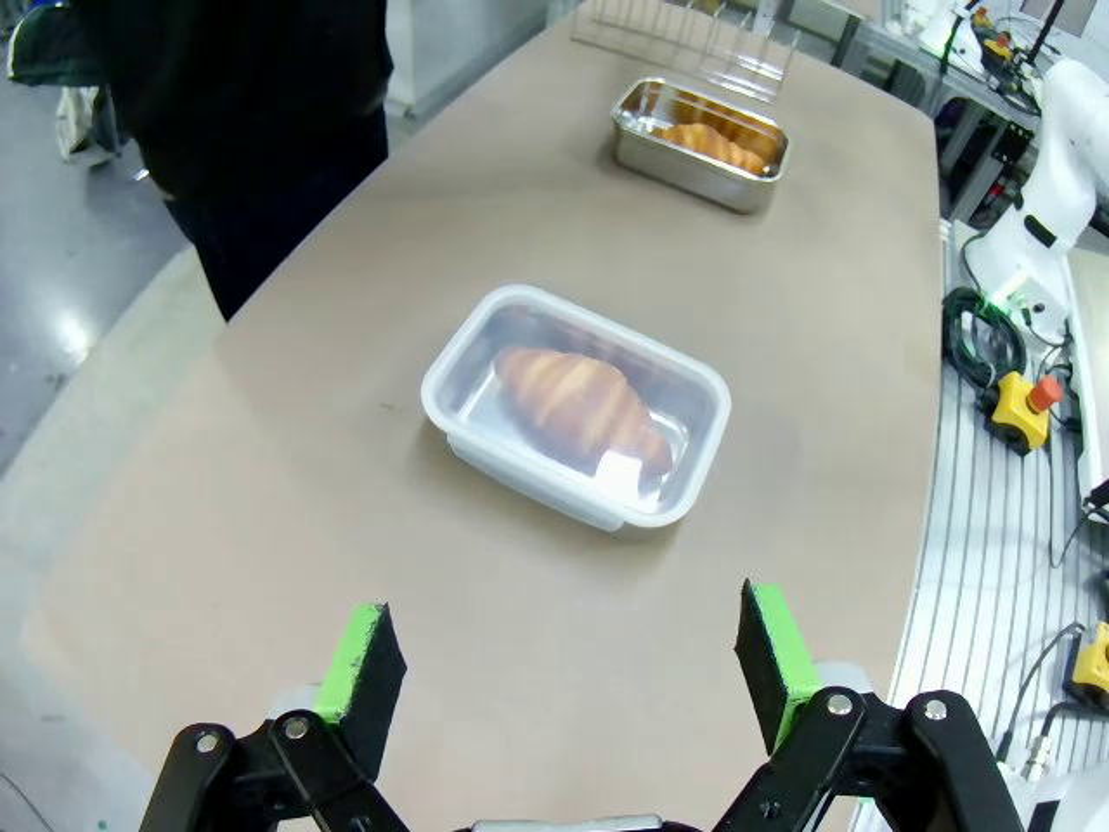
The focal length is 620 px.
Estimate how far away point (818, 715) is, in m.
0.093
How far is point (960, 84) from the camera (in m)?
1.405
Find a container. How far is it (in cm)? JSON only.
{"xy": [591, 416], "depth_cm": 47.0}
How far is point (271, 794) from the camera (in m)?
0.090
